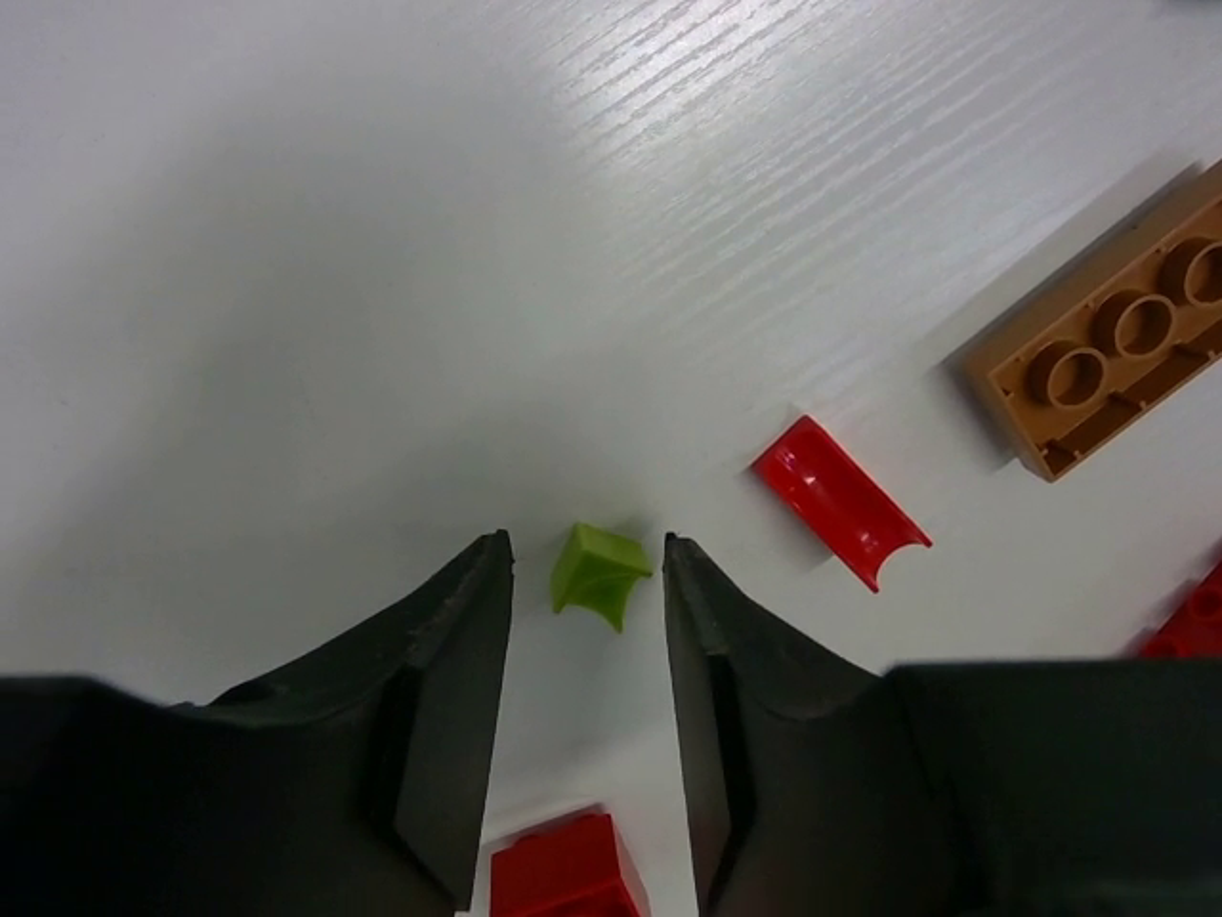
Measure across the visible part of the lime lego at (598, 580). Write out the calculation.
Physical size ≈ 1.7 cm
Edge pixels: (588, 610), (615, 534)
Apparent size = sqrt((615 - 588)^2 + (610 - 534)^2) = 81 px
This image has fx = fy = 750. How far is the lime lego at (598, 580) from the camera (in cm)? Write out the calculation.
Distance = focal length * physical size / apparent size = 750 * 1.7 / 81 = 15.7 cm
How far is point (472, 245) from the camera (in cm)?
13.5
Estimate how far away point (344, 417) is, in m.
0.143
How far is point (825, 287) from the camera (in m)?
0.147
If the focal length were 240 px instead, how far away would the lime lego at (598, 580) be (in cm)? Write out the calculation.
Distance = focal length * physical size / apparent size = 240 * 1.7 / 81 = 5.0 cm
